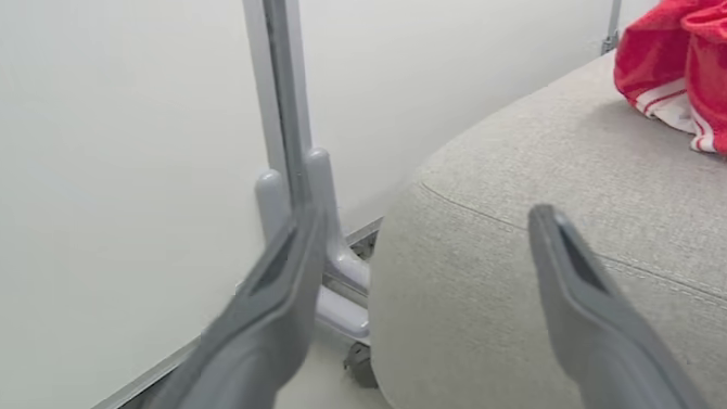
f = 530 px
In the depth comparison of point <439, 11> and point <295, 319>, the closer one is point <295, 319>.
In the depth comparison of point <713, 3> and point <208, 383>, the closer one is point <208, 383>.
In the depth comparison of point <691, 157> and point <168, 65>, the closer one is point <691, 157>.
Seen from the camera, point <126, 112> lies at a depth of 527 millimeters.
The distance from point <208, 383> to point <691, 157> is 388 millimeters.
